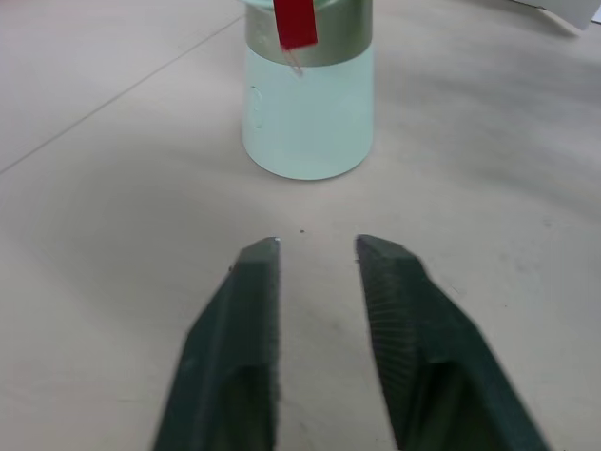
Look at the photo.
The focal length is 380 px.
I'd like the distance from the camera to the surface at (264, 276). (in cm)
7.0 cm

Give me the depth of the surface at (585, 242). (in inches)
7.5 in

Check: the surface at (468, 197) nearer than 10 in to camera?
yes

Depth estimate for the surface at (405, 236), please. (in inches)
7.5 in

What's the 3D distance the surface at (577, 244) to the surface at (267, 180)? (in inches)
6.6 in

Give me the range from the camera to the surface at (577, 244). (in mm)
190 mm

